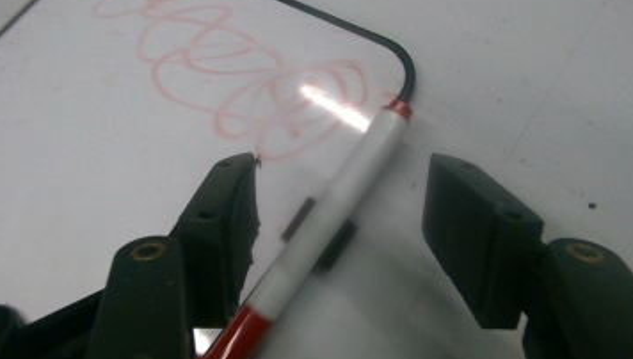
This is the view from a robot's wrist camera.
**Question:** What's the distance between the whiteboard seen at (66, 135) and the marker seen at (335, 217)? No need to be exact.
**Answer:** about 0.12 metres

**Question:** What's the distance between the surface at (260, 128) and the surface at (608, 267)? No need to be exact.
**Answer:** about 0.11 metres

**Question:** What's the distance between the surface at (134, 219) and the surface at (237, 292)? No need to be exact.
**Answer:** about 0.08 metres

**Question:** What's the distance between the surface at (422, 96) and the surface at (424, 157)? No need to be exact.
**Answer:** about 0.02 metres

